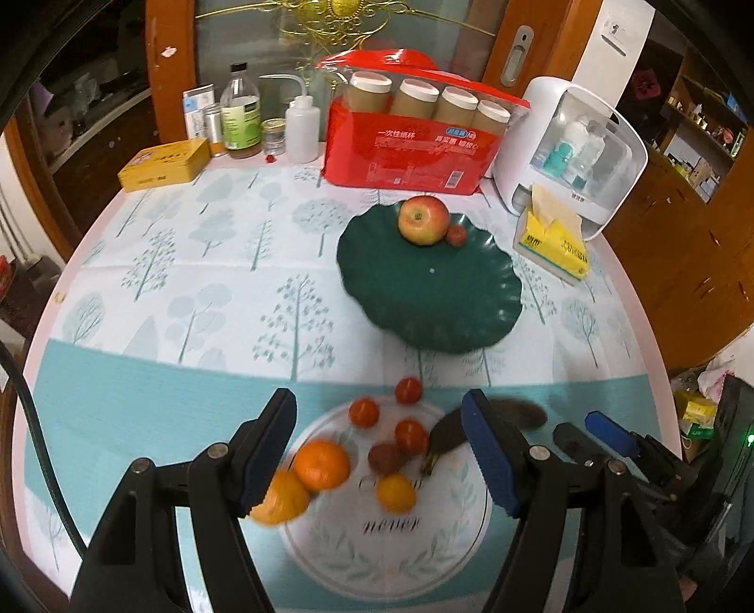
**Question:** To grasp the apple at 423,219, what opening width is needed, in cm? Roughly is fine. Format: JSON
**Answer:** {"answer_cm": 7}

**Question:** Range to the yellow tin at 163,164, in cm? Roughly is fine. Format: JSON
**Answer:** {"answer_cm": 36}

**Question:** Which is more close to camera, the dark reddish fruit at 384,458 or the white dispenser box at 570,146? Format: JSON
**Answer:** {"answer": "dark reddish fruit"}

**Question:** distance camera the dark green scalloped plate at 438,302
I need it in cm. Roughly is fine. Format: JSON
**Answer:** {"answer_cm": 34}

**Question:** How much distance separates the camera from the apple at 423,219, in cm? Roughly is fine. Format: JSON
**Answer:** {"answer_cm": 35}

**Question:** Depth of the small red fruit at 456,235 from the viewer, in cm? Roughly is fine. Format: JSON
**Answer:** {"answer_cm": 38}

